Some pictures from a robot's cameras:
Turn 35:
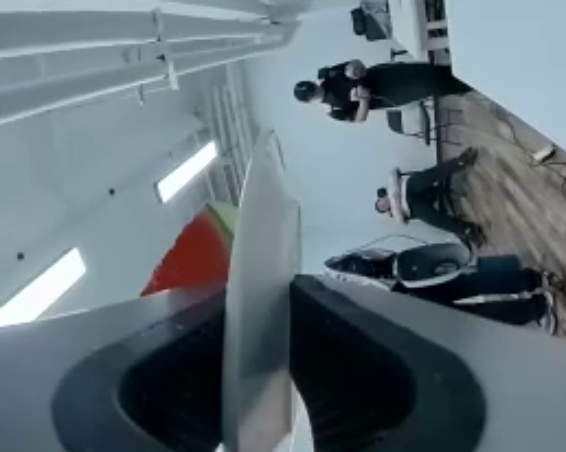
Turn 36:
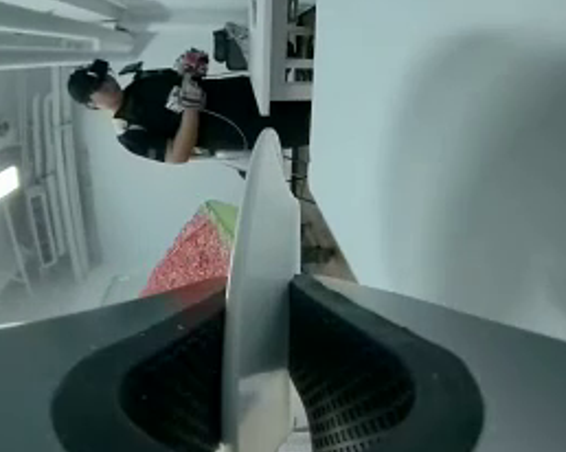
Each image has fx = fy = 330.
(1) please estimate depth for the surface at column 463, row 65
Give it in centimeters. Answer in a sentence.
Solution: The camera is 14 cm from the surface at column 463, row 65.
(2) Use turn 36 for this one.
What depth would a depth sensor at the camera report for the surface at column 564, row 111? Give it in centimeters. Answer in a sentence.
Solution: The camera is 9 cm from the surface at column 564, row 111.
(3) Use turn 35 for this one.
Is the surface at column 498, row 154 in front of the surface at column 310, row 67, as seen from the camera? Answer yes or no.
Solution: yes
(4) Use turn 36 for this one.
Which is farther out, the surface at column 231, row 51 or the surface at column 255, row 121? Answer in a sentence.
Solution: The surface at column 231, row 51 is farther.
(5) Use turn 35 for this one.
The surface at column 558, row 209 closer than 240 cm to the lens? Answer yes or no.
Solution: yes
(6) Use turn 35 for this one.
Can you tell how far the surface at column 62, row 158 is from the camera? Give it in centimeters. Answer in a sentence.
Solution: The depth is 222 cm.
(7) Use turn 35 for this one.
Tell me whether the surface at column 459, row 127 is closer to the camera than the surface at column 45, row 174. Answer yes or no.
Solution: no
